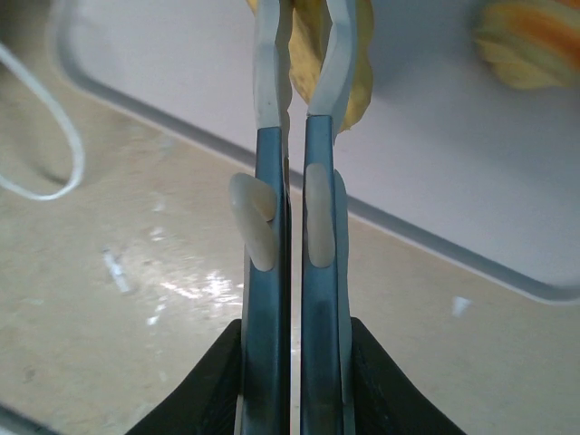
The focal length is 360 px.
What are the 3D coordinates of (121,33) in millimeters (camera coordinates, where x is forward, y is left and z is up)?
(233, 111, 120)

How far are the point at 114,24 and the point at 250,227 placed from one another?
225mm

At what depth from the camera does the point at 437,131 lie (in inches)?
8.55

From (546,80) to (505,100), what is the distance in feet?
0.093

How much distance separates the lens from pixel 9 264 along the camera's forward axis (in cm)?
26.9

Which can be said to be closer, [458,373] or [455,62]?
[455,62]

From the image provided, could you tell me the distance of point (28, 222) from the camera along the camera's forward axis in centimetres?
26.2

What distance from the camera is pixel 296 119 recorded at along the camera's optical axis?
22.6 centimetres

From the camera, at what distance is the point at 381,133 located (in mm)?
221

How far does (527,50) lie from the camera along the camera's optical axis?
0.174 metres

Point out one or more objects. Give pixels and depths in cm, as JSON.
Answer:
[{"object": "yellow flaky fake bread", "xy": [313, 42], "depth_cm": 13.7}, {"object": "tray", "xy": [435, 136], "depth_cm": 21.8}]

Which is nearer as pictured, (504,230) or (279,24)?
(279,24)

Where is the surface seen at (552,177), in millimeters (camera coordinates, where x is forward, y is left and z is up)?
(212, -158, 23)

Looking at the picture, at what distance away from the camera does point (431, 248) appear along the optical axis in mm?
224

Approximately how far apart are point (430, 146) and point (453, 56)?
0.177 ft

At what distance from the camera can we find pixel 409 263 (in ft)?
0.758

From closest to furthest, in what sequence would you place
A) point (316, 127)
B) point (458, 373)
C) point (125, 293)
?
1. point (316, 127)
2. point (458, 373)
3. point (125, 293)

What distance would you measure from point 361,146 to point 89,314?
233 millimetres
